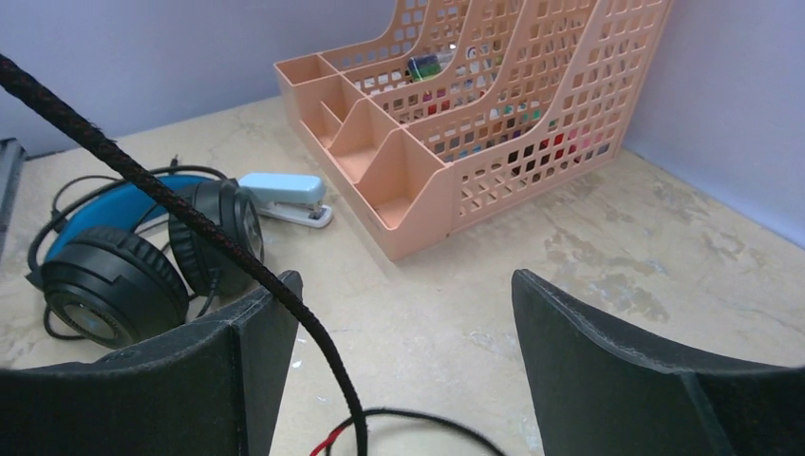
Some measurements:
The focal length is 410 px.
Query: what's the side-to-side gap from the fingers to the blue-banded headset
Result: Left 20.8 cm
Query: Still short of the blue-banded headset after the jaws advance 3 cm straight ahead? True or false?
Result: True
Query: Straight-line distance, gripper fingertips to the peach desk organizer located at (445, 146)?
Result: ~33.5 cm
